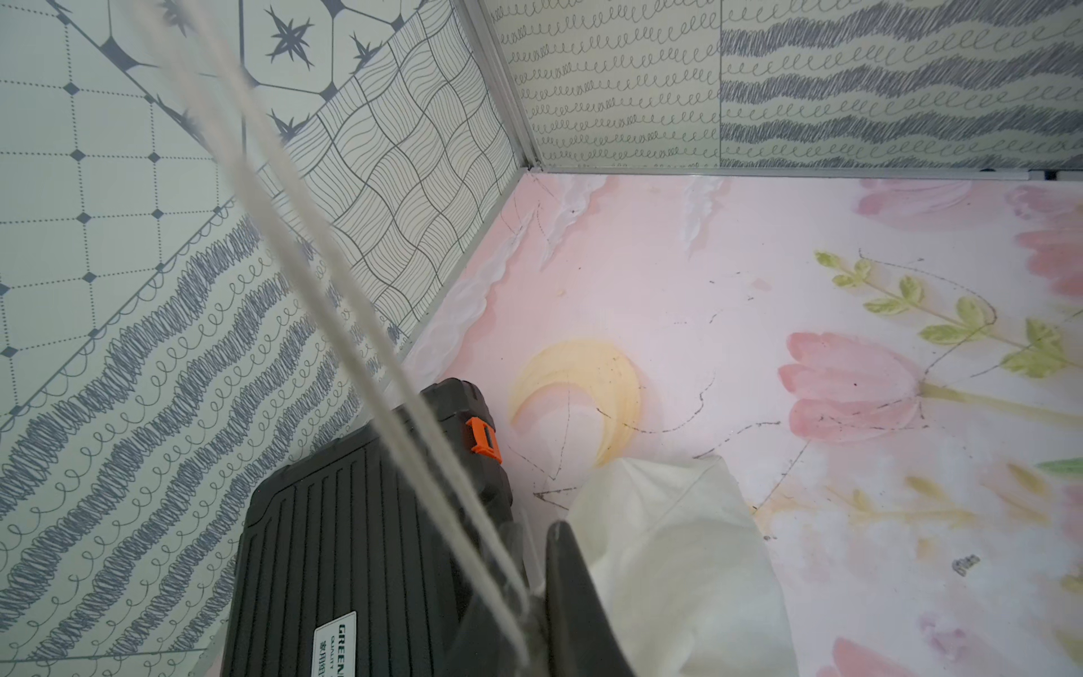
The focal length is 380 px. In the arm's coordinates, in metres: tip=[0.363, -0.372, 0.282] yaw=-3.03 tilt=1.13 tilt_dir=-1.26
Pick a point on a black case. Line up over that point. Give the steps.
Black case: at (344, 548)
Spot straight below the gripper: (670, 593)
Offset right in the image ≈ -0.265 m
Offset up in the image ≈ 0.035 m
Image right, in the arm's axes = (cos(yaw), sin(yaw)) = (cos(-3.03), sin(-3.03)) = (-0.994, -0.111)
Image up, in the arm's axes = (-sin(yaw), cos(yaw)) = (0.111, -0.994)
Move = offset right · image right + offset up · image up = -0.265 · (-0.994, -0.111) + 0.035 · (0.111, -0.994) = (0.267, -0.005) m
Target = tip + move = (0.363, -0.372) + (0.267, -0.005) = (0.630, -0.377) m
Length of the move = √(0.267² + (-0.005)²) = 0.267 m
Lined up to begin with (within 0.02 m)? 0.267 ≥ 0.02, so no
